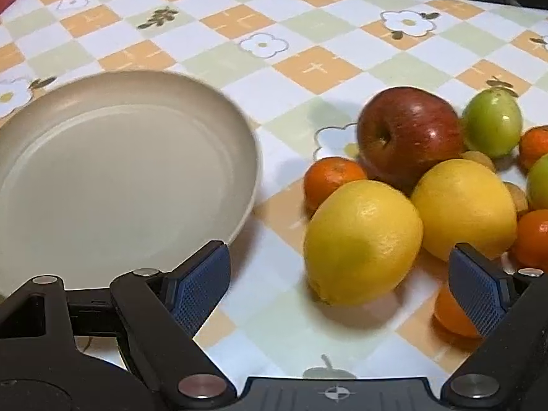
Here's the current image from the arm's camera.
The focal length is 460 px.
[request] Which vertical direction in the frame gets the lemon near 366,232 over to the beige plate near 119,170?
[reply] up
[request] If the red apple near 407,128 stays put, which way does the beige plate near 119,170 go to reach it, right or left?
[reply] right
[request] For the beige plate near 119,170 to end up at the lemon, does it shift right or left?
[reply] right
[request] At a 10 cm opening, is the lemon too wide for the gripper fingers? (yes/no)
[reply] No
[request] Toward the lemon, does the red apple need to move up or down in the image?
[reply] down
